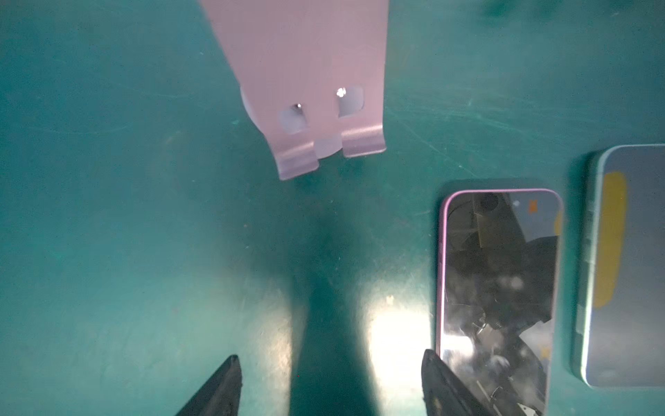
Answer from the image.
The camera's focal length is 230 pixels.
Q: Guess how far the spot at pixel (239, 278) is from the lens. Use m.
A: About 0.16 m.
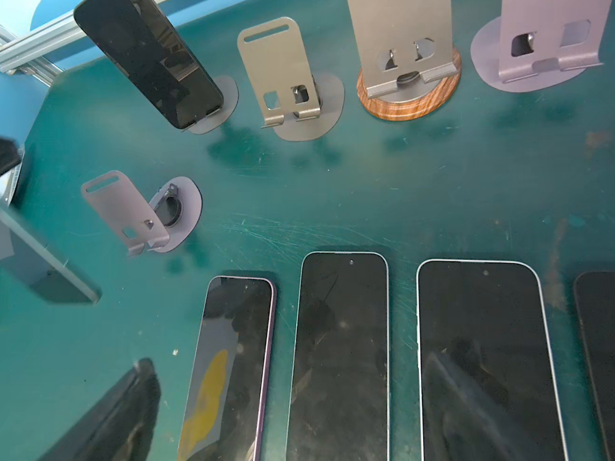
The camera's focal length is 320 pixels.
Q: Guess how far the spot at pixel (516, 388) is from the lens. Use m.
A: About 0.21 m.
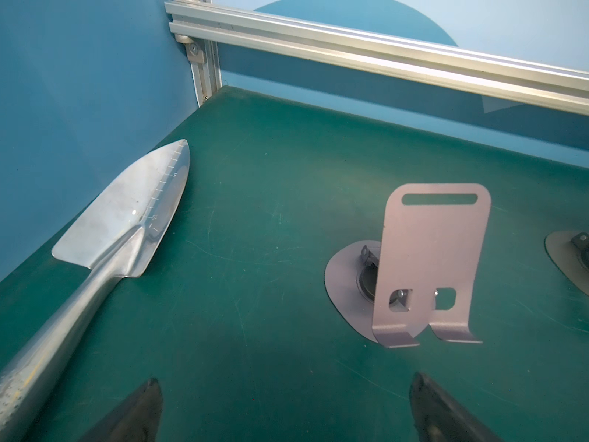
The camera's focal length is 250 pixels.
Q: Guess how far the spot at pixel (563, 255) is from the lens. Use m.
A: About 0.24 m.
